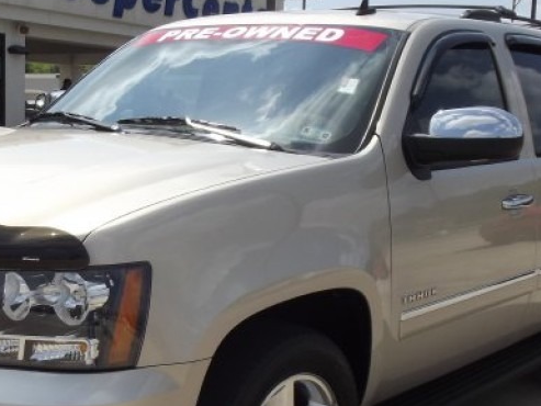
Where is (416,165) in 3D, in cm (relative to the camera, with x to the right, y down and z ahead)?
(53, -13, 343)

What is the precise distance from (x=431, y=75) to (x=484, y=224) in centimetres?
63

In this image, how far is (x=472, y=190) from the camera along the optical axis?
3.74 metres

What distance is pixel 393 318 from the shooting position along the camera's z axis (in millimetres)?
3318

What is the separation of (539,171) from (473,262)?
29.8 inches

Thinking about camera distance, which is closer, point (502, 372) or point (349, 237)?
point (349, 237)

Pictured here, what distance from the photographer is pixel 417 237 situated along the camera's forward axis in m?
3.41

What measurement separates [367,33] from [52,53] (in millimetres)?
25044

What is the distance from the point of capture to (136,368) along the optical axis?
7.72ft

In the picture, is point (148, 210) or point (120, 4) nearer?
point (148, 210)

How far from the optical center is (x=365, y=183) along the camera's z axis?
3201 mm

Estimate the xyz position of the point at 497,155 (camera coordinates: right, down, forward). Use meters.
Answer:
(0.84, -0.17, 3.52)

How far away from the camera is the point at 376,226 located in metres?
3.20

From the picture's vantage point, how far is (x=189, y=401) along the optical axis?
2.47 m

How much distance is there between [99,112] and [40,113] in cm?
43

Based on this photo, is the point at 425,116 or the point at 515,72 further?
the point at 515,72

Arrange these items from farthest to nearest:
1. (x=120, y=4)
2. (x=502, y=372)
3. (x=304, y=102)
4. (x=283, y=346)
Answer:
(x=120, y=4), (x=502, y=372), (x=304, y=102), (x=283, y=346)

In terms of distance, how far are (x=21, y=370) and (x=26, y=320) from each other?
0.42 feet

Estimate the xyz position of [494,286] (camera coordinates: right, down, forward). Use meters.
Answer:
(0.93, 0.35, 3.95)

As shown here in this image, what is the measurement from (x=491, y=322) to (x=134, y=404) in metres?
2.14

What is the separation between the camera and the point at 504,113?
3579 mm

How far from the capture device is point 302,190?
2.94 m

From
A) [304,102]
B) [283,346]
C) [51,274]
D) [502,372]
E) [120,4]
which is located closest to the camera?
[51,274]
